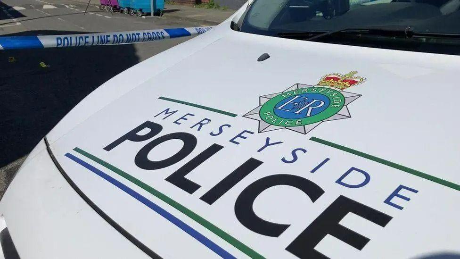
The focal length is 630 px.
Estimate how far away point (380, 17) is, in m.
1.899
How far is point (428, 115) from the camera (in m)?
1.437
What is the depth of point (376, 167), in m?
1.347
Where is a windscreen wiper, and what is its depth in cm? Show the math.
Position in the image: (349, 32)
Endpoints: (278, 35), (413, 31)
Span in the image = √((413 − 278)² + (35 − 31)²) = 135 px
Real span ≈ 40.2 cm
Depth = focal length × real span ÷ span in the image = 630 × 40.2 ÷ 135 = 187.6 cm
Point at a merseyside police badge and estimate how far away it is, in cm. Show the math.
Position in the image: (306, 104)
Endpoints: (244, 116), (365, 80)
Span in the image = √((365 − 244)² + (116 − 80)²) = 126 px
Real span ≈ 32.0 cm
Depth = focal length × real span ÷ span in the image = 630 × 32.0 ÷ 126 = 160.0 cm
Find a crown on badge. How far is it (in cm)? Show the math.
Position in the image: (341, 80)
Endpoints: (317, 83), (365, 79)
Span in the image = √((365 − 317)² + (83 − 79)²) = 48 px
Real span ≈ 12.6 cm
Depth = focal length × real span ÷ span in the image = 630 × 12.6 ÷ 48 = 165.4 cm
